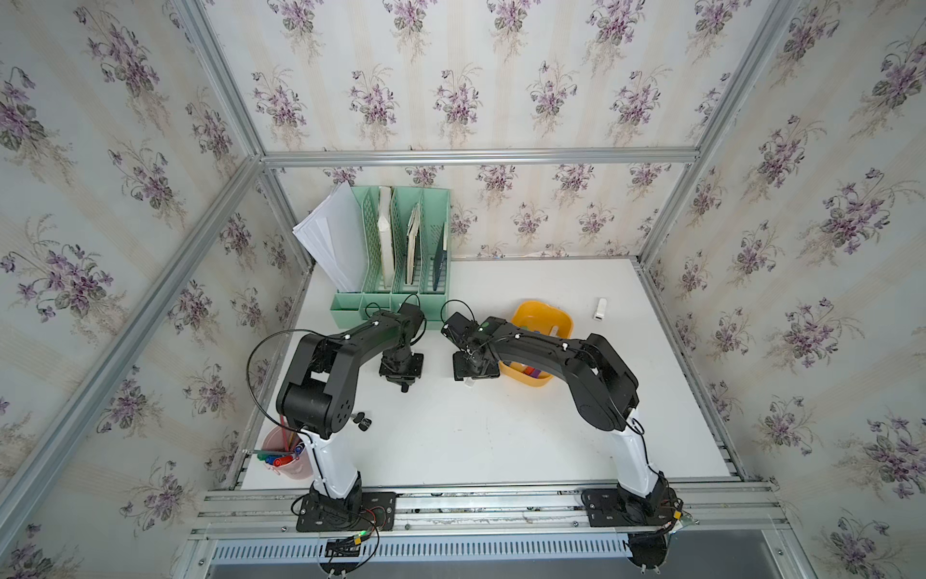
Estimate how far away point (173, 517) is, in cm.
68.9
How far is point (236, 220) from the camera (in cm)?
89.2
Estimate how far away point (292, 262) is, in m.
1.174
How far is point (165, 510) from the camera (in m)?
0.671
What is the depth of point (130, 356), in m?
0.564
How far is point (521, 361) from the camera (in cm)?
64.3
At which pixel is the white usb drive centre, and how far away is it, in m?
(459, 391), 0.924 m
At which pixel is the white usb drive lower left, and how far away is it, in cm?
(399, 424), 87.1 cm
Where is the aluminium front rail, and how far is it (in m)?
(448, 514), 0.753 m
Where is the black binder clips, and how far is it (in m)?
(364, 425), 0.858 m
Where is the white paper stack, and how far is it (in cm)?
(335, 234), 96.5 cm
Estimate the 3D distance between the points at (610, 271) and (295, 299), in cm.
108.1
